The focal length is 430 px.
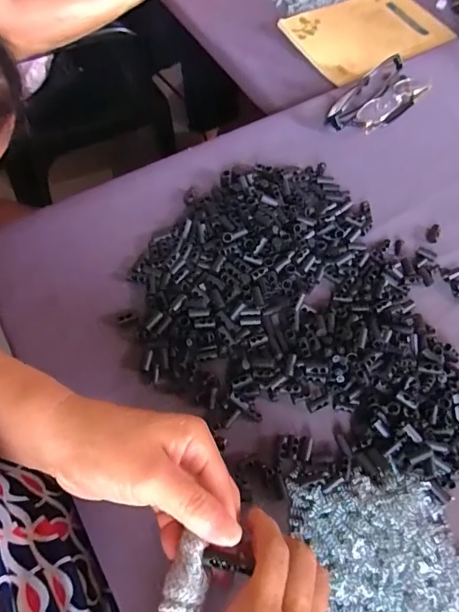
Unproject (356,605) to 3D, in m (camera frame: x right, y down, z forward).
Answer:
(0.085, 0.201, 0.289)

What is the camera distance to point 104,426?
24.4 centimetres

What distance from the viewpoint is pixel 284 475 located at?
33.0 cm

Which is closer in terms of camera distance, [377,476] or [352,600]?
[352,600]

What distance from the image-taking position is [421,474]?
0.32 m

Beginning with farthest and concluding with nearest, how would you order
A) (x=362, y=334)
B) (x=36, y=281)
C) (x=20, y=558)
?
(x=36, y=281) > (x=362, y=334) > (x=20, y=558)

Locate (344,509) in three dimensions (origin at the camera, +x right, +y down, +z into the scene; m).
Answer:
(0.083, 0.147, 0.310)

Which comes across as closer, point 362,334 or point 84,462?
point 84,462

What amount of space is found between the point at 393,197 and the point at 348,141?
84mm

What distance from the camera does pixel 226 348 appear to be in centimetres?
35.8

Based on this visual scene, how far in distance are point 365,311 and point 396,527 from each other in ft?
0.56

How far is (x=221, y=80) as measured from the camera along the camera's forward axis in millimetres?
929

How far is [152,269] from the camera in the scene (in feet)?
1.29

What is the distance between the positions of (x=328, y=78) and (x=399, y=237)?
24.6cm

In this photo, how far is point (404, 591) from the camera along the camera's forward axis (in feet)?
0.94

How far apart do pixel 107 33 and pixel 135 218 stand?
37.8 centimetres

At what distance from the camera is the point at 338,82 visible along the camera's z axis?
0.53 metres

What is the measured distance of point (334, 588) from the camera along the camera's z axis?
0.29 meters

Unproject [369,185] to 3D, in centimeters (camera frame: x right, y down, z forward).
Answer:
(14.7, -12.7, 45.3)

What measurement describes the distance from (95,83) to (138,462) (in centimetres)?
72.3

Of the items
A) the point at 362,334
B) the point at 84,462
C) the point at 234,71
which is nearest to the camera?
the point at 84,462

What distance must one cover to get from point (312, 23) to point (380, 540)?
627 mm
